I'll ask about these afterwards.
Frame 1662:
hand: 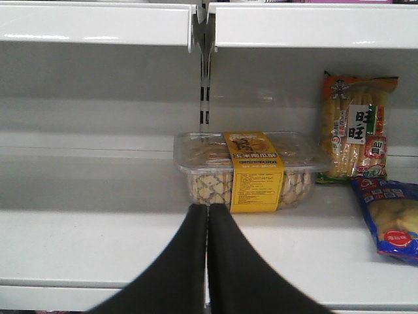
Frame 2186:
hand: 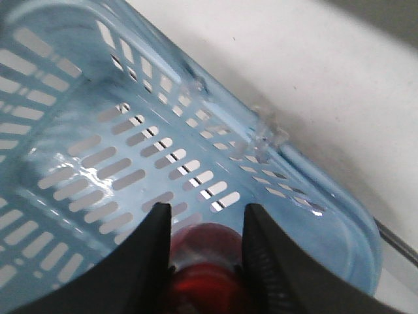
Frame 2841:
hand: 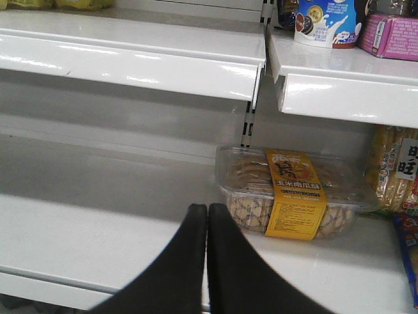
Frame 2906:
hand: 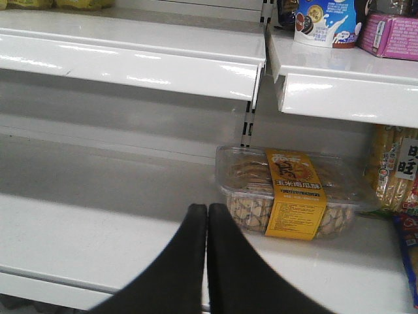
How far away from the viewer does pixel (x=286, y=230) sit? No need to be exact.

around 49 centimeters

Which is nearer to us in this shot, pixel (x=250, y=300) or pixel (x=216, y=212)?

pixel (x=250, y=300)

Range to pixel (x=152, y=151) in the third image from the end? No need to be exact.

around 33 centimeters

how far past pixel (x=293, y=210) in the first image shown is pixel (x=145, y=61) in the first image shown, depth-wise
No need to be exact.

around 10 centimeters

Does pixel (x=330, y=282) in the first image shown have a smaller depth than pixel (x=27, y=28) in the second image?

no

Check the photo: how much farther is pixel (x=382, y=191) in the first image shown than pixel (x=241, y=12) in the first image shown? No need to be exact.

around 27 centimeters

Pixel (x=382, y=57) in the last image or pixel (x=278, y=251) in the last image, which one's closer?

pixel (x=382, y=57) in the last image

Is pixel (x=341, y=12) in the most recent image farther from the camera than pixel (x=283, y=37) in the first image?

yes

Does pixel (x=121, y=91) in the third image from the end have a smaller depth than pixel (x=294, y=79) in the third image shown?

no

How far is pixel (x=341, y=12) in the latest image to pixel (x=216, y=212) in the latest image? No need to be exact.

around 30 centimeters

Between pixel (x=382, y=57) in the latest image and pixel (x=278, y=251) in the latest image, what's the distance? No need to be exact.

around 30 centimeters

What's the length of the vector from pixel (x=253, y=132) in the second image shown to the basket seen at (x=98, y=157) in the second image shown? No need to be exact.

around 21 centimeters

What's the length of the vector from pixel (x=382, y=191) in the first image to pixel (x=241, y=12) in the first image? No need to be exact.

around 40 centimeters

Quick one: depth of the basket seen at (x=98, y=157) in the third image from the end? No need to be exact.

around 33 centimeters

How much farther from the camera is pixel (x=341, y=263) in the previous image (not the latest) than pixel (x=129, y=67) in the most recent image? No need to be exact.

20 centimeters

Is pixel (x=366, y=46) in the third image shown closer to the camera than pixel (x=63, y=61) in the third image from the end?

no

